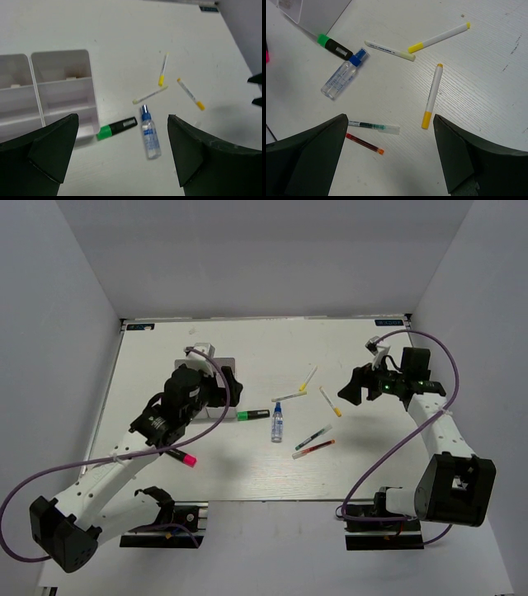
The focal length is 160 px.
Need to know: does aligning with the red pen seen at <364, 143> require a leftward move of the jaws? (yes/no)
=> Yes
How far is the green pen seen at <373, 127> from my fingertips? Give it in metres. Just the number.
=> 0.178
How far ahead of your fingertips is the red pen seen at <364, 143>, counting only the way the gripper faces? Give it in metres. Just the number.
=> 0.053
